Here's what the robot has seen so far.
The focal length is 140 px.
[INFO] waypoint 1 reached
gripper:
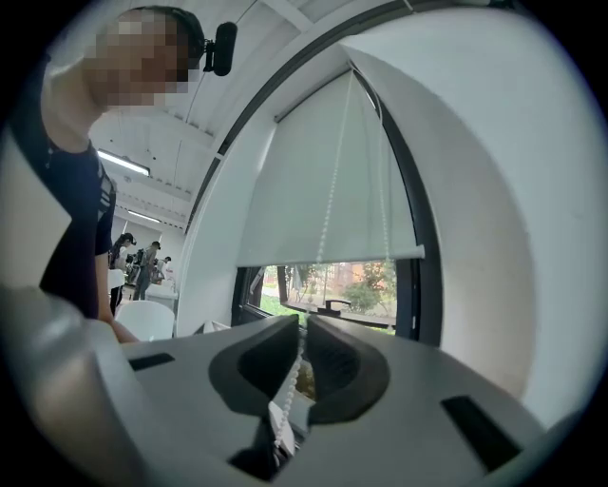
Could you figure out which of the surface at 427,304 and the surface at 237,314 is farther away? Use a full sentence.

Of the surface at 427,304 and the surface at 237,314, the more remote from the camera is the surface at 237,314.

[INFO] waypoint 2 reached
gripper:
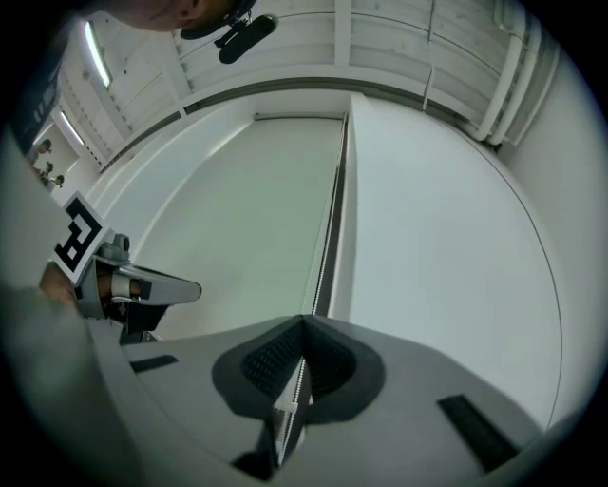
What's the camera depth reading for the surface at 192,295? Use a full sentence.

The estimated depth of the surface at 192,295 from the camera is 14.9 cm.

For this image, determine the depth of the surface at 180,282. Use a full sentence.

Seen from the camera, the surface at 180,282 lies at a depth of 13.4 cm.

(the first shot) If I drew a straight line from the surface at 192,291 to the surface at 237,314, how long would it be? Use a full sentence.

The surface at 192,291 and the surface at 237,314 are 23.6 cm apart.

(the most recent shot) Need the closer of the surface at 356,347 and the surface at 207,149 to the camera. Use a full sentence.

In the depth comparison of the surface at 356,347 and the surface at 207,149, the closer one is the surface at 356,347.

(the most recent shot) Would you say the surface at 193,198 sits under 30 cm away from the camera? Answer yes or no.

no

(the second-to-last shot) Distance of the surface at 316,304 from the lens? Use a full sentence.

The surface at 316,304 lies at roughly 64.5 cm from the camera.

